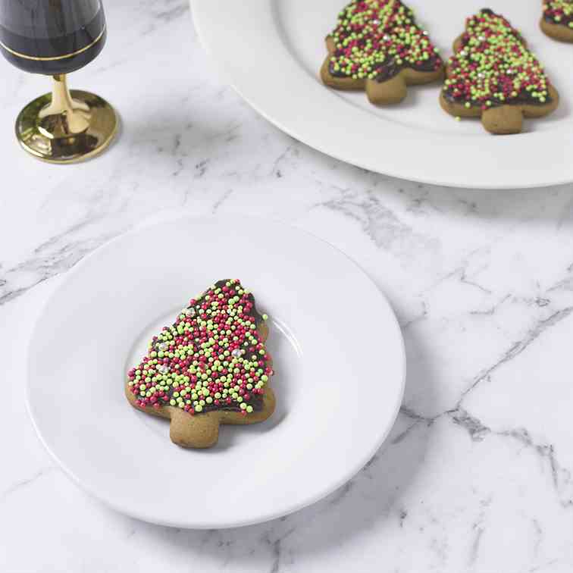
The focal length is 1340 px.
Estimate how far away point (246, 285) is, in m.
0.73
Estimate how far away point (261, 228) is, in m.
0.73
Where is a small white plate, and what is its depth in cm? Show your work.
Pixel: (305, 383)
Edges: (29, 383), (402, 361)
Span in pixels = √((402 − 29)² + (383 − 361)²) = 374 px
Actual span ≈ 19.1 cm
Distance from the camera = focal length × actual span / span in pixels = 1340 × 19.1 / 374 = 68.4 cm
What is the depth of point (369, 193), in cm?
80.4
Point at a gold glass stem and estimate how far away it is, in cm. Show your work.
Pixel: (66, 124)
Edges: (16, 129), (118, 120)
Span in pixels = √((118 − 16)² + (129 − 120)²) = 102 px
Actual span ≈ 6.2 cm
Distance from the camera = focal length × actual span / span in pixels = 1340 × 6.2 / 102 = 81.5 cm
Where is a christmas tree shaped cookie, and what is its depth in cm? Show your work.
Pixel: (207, 367)
Edges: (170, 436), (251, 294)
Span in pixels = √((251 − 170)² + (436 − 294)²) = 163 px
Actual span ≈ 8.3 cm
Distance from the camera = focal length × actual span / span in pixels = 1340 × 8.3 / 163 = 68.2 cm
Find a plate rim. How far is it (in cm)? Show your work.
Pixel: (236, 523)
Edges: (26, 377), (402, 392)
Span in pixels = √((402 − 26)² + (392 − 377)²) = 376 px
Actual span ≈ 18.1 cm
Distance from the camera = focal length × actual span / span in pixels = 1340 × 18.1 / 376 = 64.5 cm
